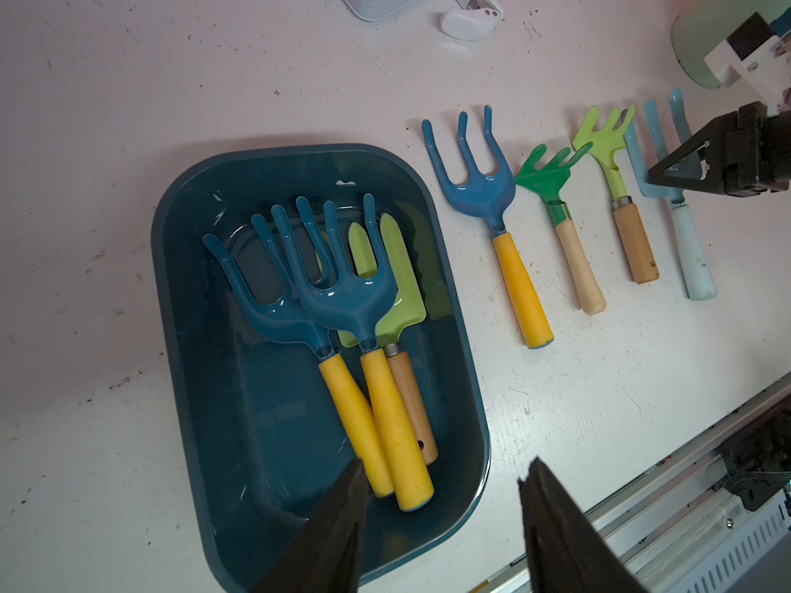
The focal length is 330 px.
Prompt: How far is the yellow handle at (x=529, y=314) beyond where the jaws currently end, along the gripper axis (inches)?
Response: 8 in

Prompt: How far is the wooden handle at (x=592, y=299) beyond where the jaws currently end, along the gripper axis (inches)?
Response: 8 in

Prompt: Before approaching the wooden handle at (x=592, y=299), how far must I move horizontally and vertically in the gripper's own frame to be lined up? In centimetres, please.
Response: right 14 cm / down 6 cm

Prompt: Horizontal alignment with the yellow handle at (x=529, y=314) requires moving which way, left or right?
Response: right

